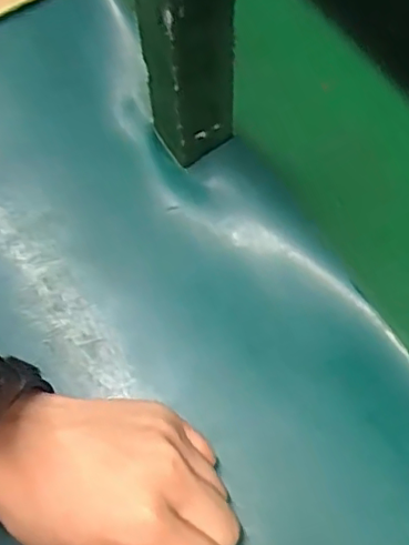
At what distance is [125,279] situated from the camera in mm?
416

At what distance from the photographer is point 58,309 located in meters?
0.41

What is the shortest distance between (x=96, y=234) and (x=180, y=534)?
216mm

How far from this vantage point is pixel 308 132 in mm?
510

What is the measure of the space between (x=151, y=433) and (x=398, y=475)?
14.2cm

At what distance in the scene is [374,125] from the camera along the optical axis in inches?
21.72

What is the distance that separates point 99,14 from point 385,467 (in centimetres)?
39.1

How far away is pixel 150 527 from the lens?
0.906 feet

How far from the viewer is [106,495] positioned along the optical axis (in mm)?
282

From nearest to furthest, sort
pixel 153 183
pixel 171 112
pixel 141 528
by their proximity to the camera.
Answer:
pixel 141 528
pixel 171 112
pixel 153 183

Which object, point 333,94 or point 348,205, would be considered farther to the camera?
point 348,205

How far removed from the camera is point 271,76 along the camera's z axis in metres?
0.44

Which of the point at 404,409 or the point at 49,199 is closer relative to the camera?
the point at 404,409

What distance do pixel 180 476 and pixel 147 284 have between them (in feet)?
0.49

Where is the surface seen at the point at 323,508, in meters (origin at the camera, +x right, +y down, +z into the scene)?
(0.064, 0.128, 0.349)

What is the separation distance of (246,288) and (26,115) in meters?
0.24

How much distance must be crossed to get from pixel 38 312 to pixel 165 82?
15.9cm

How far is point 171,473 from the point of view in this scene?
28.9 cm

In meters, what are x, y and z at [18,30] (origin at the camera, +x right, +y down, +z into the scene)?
(-0.149, -0.193, 0.531)

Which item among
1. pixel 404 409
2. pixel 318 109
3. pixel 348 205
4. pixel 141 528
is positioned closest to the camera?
pixel 141 528

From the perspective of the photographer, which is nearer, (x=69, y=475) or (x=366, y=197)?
(x=69, y=475)

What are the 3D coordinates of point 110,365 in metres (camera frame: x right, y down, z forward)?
(-0.056, 0.055, 0.388)

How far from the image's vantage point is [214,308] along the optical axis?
15.51 inches
